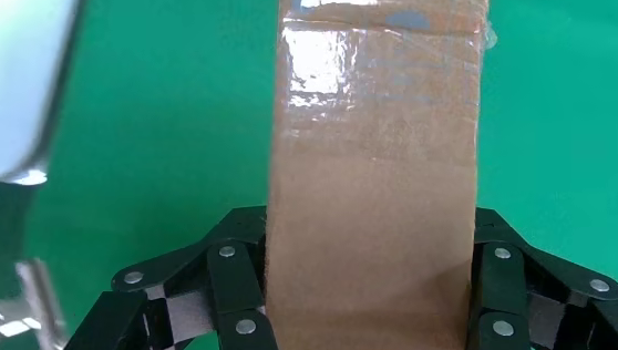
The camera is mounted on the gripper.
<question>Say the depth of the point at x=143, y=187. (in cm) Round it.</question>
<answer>It's about 42 centimeters away.</answer>
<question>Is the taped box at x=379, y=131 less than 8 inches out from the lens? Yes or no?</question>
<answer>Yes.</answer>
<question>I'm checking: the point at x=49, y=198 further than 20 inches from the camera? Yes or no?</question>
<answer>No.</answer>
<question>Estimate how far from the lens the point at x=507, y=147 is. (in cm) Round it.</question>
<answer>It's about 44 centimeters away.</answer>
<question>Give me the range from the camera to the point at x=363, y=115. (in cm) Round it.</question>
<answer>Close to 11 centimeters.</answer>
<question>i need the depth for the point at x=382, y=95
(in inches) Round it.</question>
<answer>It's roughly 5 inches from the lens.</answer>
